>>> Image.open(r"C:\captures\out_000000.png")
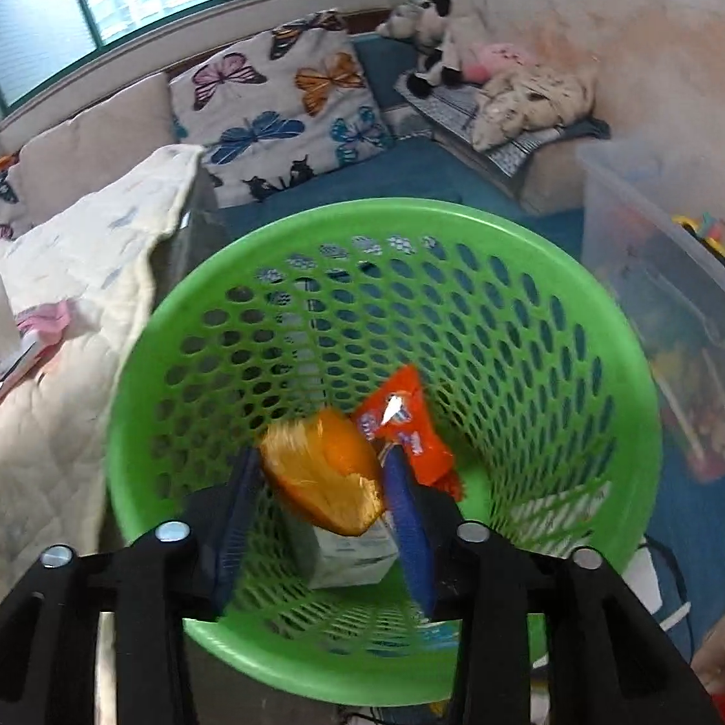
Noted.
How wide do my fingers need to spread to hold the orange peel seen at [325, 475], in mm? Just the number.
34

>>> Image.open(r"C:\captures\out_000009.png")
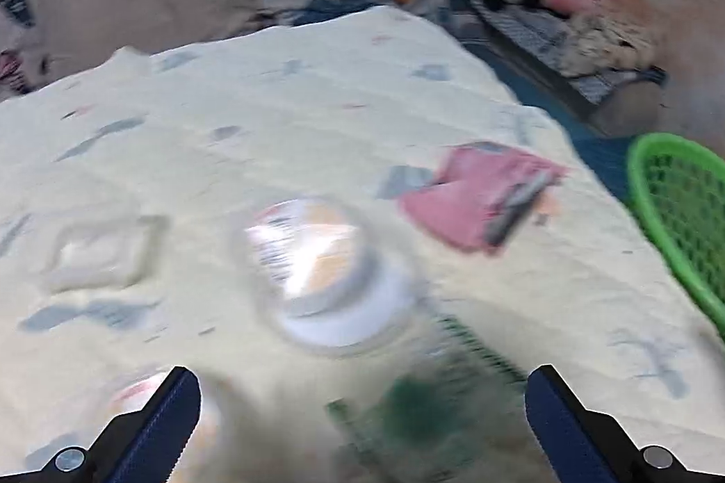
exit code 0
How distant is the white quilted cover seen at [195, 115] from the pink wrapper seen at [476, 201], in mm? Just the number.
263

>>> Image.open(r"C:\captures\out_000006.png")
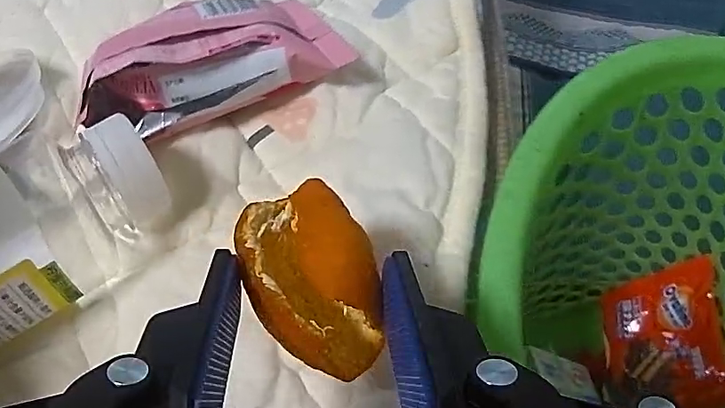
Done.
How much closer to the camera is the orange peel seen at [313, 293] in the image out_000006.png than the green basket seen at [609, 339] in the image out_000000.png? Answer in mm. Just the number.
40

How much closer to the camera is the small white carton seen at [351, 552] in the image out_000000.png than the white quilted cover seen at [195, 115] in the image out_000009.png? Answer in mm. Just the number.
88

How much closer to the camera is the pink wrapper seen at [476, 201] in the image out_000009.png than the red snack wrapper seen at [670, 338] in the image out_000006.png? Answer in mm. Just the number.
39

